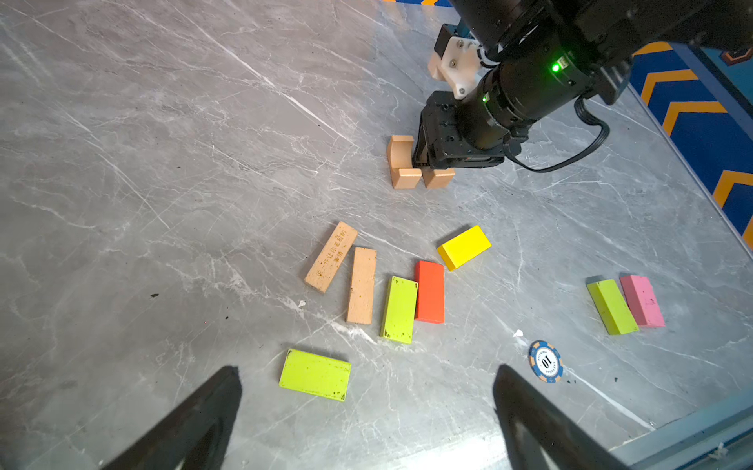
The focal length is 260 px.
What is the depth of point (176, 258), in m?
0.268
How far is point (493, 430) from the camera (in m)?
0.263
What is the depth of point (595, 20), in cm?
14.8
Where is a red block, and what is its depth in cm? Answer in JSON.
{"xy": [430, 271], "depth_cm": 29.8}
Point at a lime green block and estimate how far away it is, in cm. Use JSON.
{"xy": [315, 374], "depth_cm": 23.9}
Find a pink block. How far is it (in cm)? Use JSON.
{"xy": [636, 284], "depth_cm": 34.5}
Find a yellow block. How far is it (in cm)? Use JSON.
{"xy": [471, 242], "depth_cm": 32.2}
